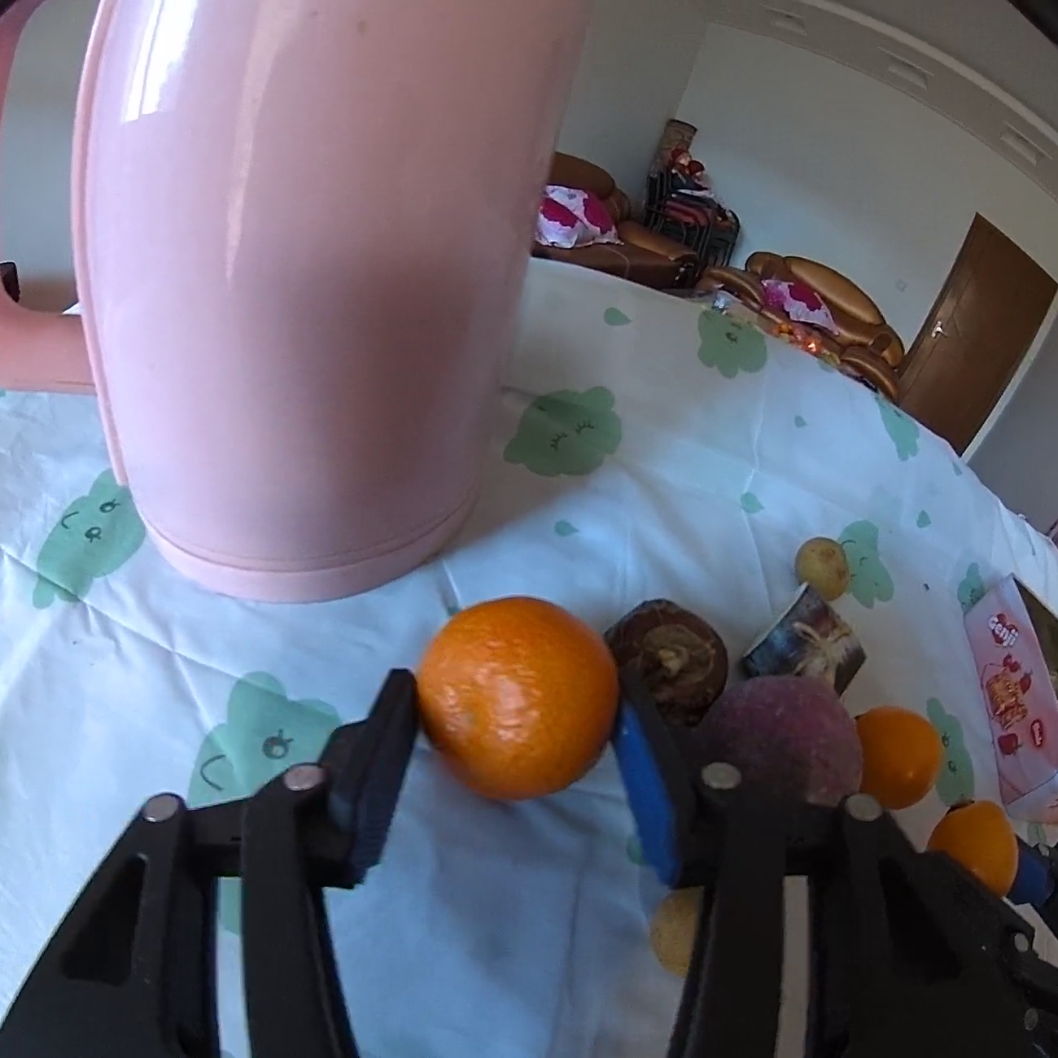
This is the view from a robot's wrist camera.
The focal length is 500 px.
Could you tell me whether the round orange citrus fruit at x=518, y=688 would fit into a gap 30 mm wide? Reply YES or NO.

NO.

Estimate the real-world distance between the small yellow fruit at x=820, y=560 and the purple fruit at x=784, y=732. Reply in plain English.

124 mm

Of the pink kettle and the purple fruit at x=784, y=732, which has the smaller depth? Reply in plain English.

I'd say the pink kettle.

